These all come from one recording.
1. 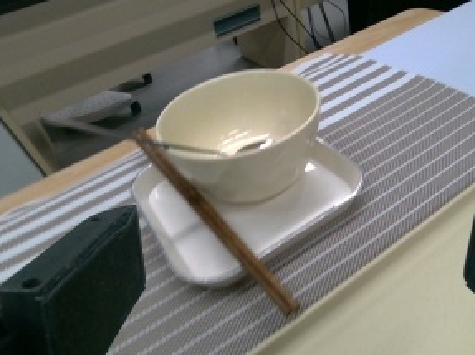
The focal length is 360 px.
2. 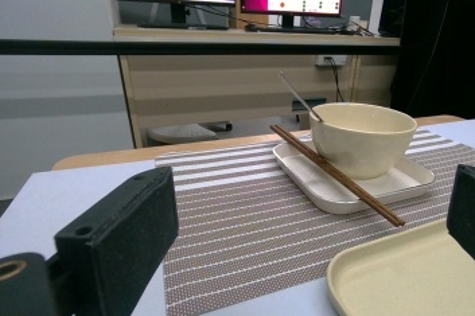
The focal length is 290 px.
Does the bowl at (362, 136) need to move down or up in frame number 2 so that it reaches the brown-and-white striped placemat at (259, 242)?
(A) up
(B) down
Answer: (B) down
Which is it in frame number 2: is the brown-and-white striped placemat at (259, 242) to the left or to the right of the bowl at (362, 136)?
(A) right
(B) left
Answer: (B) left
